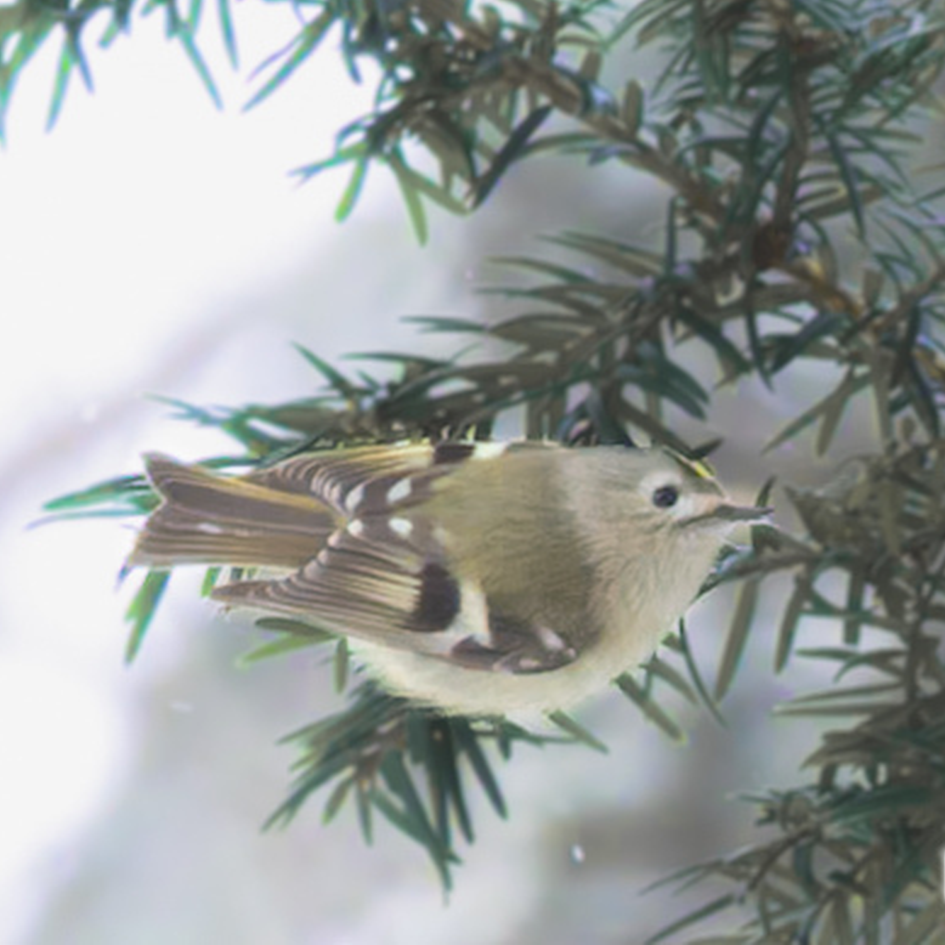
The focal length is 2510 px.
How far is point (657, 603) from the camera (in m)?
0.364
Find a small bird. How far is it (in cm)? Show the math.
Position in the image: (460, 559)
Opposite edges: (139, 535), (708, 574)
Size in pixels = √((708 - 139)² + (574 - 535)²) = 570 px
Real size ≈ 8.2 cm
Depth = focal length · real size / size in pixels = 2510 · 8.2 / 570 = 36.1 cm
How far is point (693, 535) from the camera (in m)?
0.362
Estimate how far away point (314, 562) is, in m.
0.352
